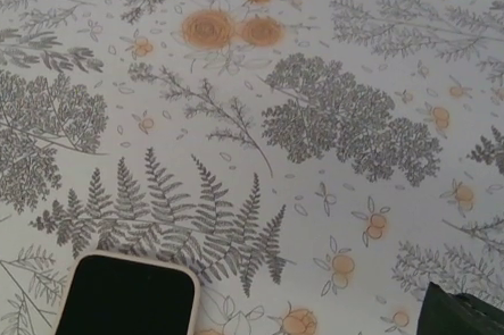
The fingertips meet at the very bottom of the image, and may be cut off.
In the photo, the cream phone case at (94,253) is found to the left of the gripper.
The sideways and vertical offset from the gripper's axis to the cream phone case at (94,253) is 2.6in left and 4.2in down.
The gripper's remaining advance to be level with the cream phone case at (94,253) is 6.4in.
